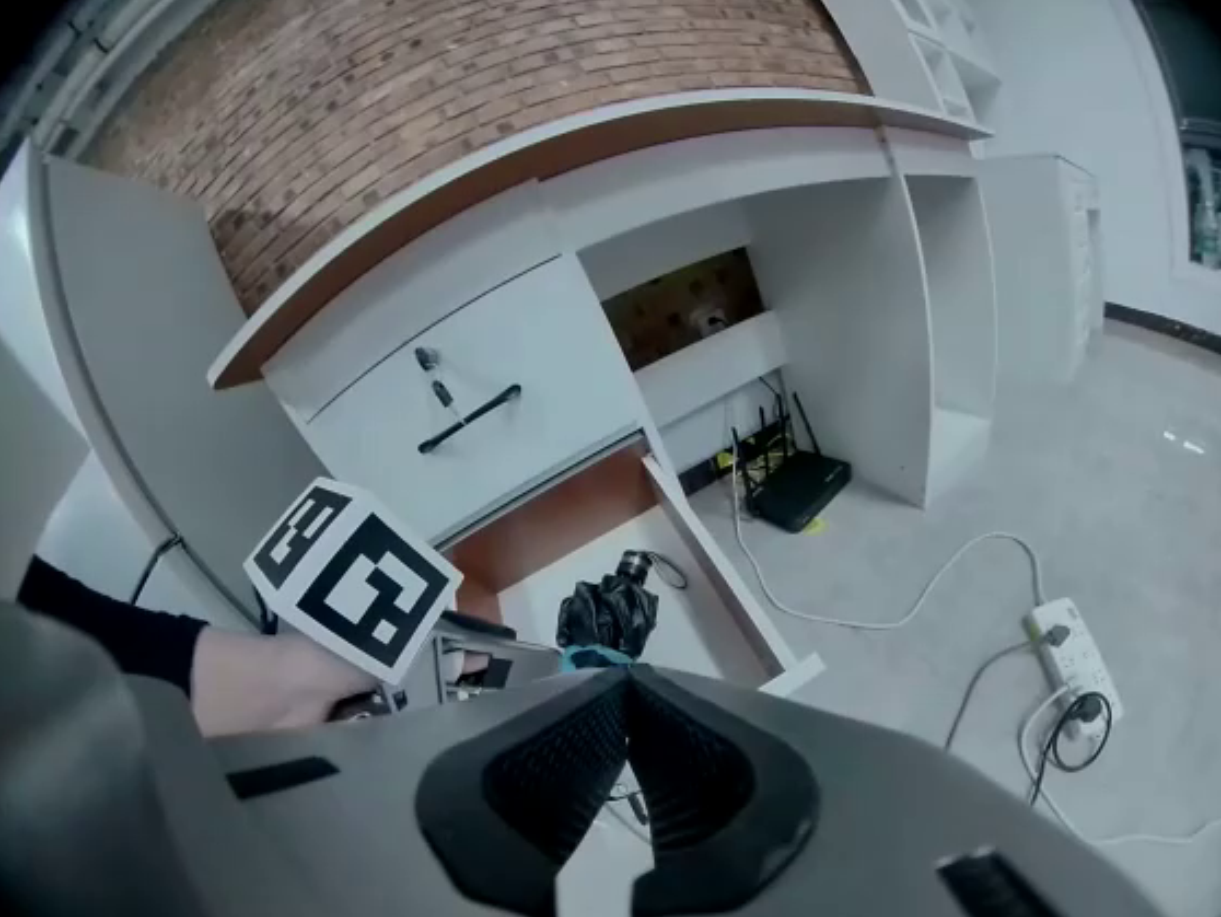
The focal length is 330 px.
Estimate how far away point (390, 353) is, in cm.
24.7
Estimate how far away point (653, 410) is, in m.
0.767
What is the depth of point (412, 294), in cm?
23.2
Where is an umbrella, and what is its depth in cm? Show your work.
Pixel: (607, 616)
Opposite edges: (574, 589), (657, 617)
Apparent span = √((657 − 574)² + (617 − 589)²) = 88 px
Physical span ≈ 9.4 cm
Depth = focal length × physical span / apparent span = 330 × 9.4 / 88 = 35.2 cm
